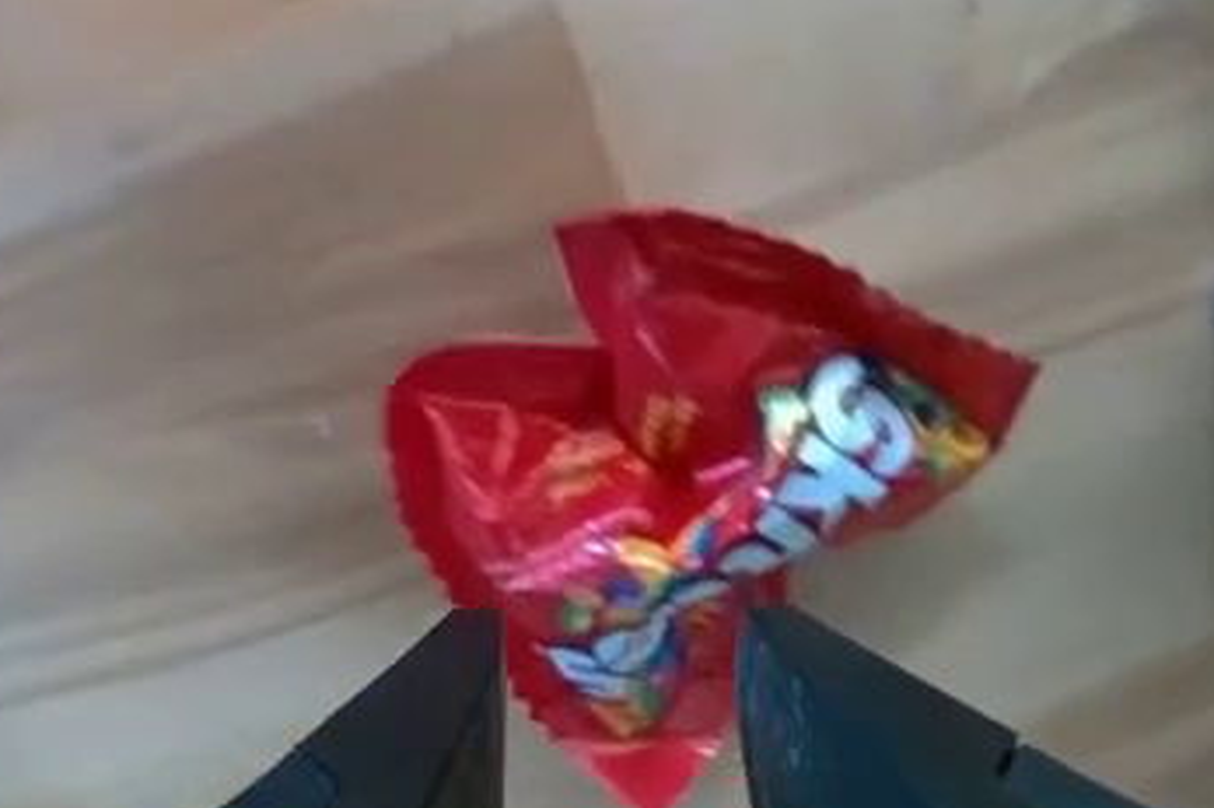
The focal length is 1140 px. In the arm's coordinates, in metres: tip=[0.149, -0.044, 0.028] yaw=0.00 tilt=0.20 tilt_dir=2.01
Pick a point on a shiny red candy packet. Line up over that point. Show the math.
Shiny red candy packet: at (627, 470)
Going straight down, the gripper lands at: (639, 580)
Error right in the picture ≈ -0.001 m
Error up in the picture ≈ 0.012 m
Picture right, in the arm's axes = (cos(yaw), sin(yaw)) = (cos(0.00), sin(0.00)) = (1.000, 0.000)
Picture up, in the arm's axes = (-sin(yaw), cos(yaw)) = (0.000, 1.000)
Move = error right × picture right + error up × picture up = -0.001 × (1.000, 0.000) + 0.012 × (0.000, 1.000) = (-0.001, 0.012) m
Goal = tip + move = (0.149, -0.044) + (-0.001, 0.012) = (0.148, -0.032) m
Distance to move = √((-0.001)² + 0.012²) = 0.012 m
Already lined up (within 0.02 m)? 0.012 < 0.02, so yes
